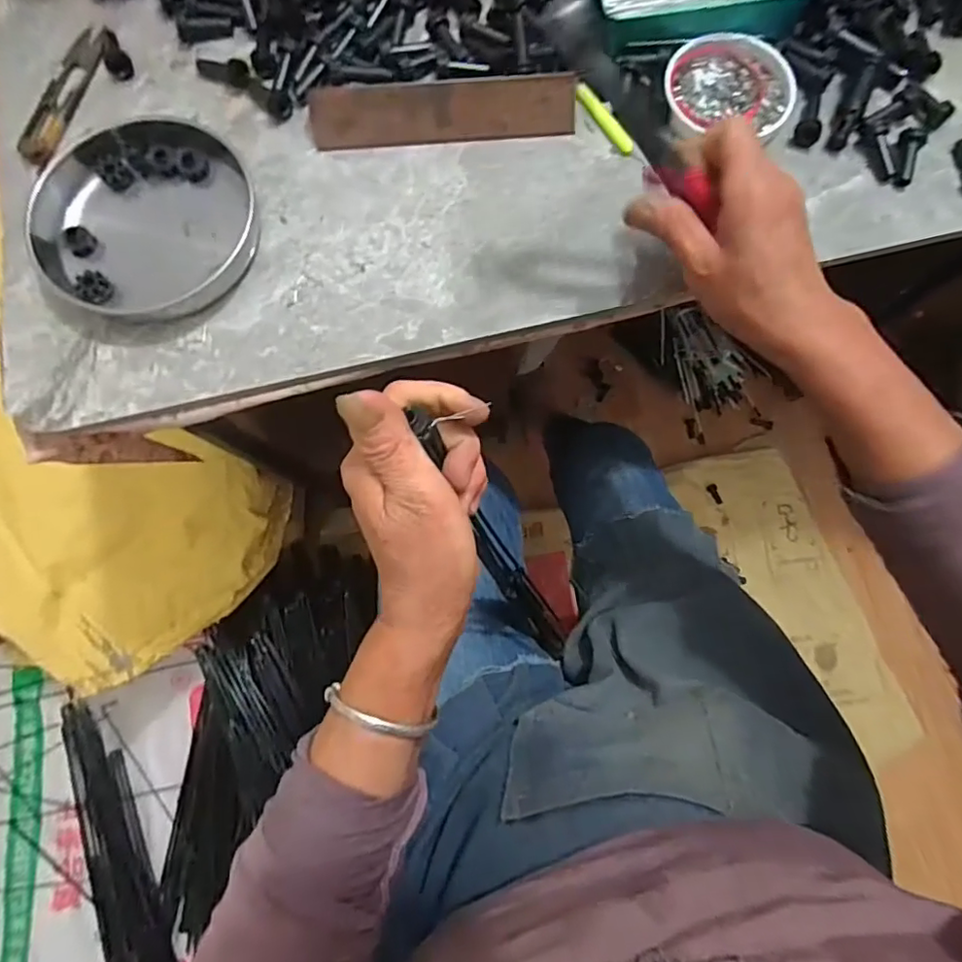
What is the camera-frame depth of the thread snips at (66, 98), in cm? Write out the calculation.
Opposite edges: (98, 26), (27, 165)
Actual span across the line of sight ≈ 11.2 cm
Span in pixels = √((98 − 27)² + (165 − 26)²) = 156 px
Focal length ≈ 580 px
Distance = focal length × actual span / span in pixels = 580 × 11.2 / 156 = 41.6 cm
